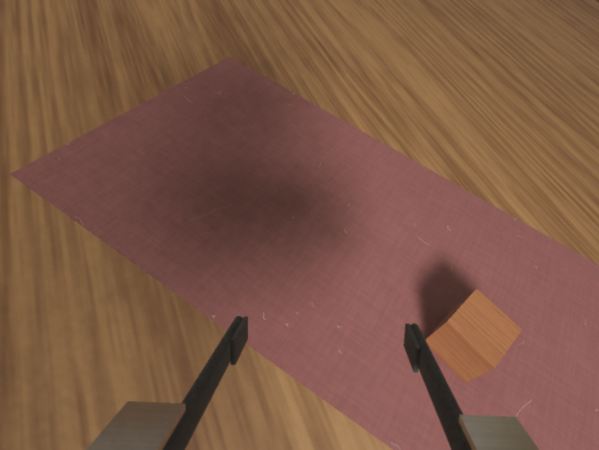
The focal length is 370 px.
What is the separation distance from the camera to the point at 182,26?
0.38m

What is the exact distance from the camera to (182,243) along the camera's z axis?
0.24 m

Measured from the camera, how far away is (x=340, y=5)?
1.537 feet

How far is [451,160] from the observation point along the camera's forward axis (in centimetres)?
32.3

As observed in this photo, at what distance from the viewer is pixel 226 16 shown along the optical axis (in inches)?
16.07

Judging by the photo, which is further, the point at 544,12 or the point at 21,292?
the point at 544,12

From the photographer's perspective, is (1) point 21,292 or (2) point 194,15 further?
(2) point 194,15

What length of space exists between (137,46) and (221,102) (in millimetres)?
104

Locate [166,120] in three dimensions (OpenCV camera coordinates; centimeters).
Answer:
(-10.3, -8.1, 30.1)

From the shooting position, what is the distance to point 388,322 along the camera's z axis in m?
0.22

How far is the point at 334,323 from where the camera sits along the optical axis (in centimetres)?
22.0

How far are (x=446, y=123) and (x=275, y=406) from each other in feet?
0.98

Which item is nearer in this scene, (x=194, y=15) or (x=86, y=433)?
(x=86, y=433)

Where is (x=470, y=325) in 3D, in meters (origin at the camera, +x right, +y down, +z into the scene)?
(0.094, 0.055, 0.194)

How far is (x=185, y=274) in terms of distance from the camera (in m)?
0.23

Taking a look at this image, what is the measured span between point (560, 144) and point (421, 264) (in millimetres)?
244

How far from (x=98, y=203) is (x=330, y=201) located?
0.500ft
